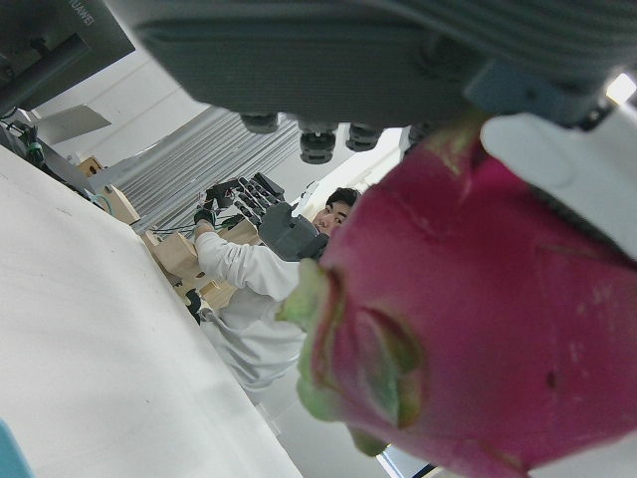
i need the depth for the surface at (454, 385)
0.090 m
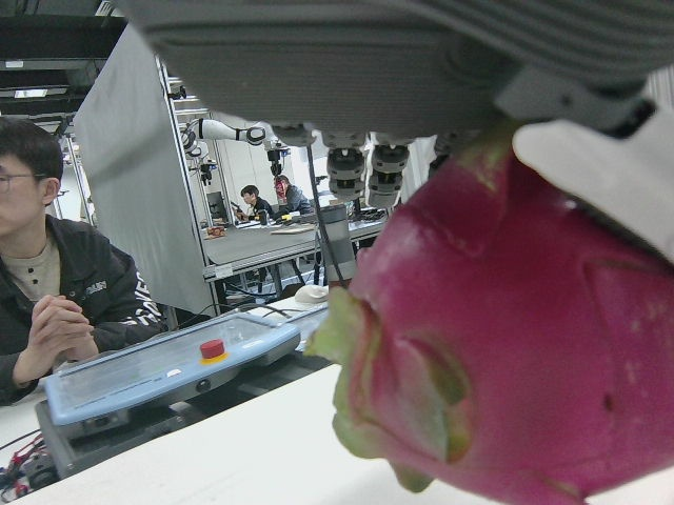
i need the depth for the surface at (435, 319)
0.092 m
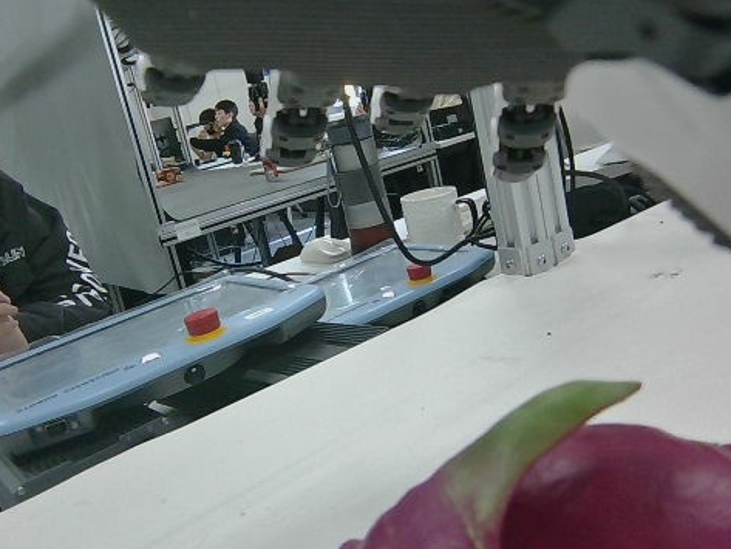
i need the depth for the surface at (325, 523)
0.327 m
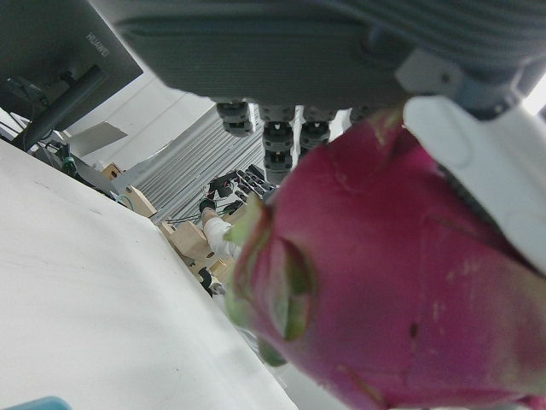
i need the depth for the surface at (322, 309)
0.095 m
